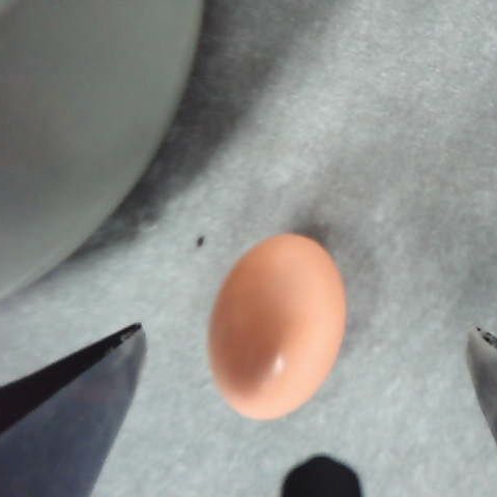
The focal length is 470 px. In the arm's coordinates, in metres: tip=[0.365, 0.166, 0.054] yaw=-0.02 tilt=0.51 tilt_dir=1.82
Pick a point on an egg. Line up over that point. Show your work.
Egg: pixel (278, 326)
Spot straight below the gripper: (317, 335)
Gap right in the picture: about -0.012 m
Gap up in the picture: about 0.003 m
Picture right, in the arm's axes = (cos(yaw), sin(yaw)) = (cos(-0.02), sin(-0.02)) = (1.000, -0.020)
Picture up, in the arm's axes = (-sin(yaw), cos(yaw)) = (0.020, 1.000)
Move = gap right * picture right + gap up * picture up = -0.012 * (1.000, -0.020) + 0.003 * (0.020, 1.000) = (-0.012, 0.003) m
Target = tip + move = (0.365, 0.166) + (-0.012, 0.003) = (0.353, 0.169) m
Length of the move = sqrt((-0.012)^2 + 0.003^2) = 0.012 m
Lined up already (within 0.02 m)? 0.012 < 0.02, so yes
